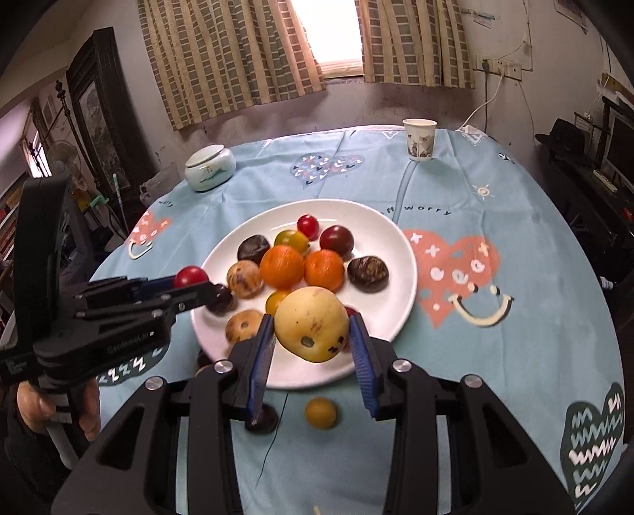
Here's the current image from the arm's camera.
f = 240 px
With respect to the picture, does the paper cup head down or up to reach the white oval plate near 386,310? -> Down
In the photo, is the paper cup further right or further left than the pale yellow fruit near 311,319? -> Right
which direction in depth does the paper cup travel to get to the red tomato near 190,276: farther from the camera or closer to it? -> Closer
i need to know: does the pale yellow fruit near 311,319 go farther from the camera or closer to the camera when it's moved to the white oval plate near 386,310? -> Farther
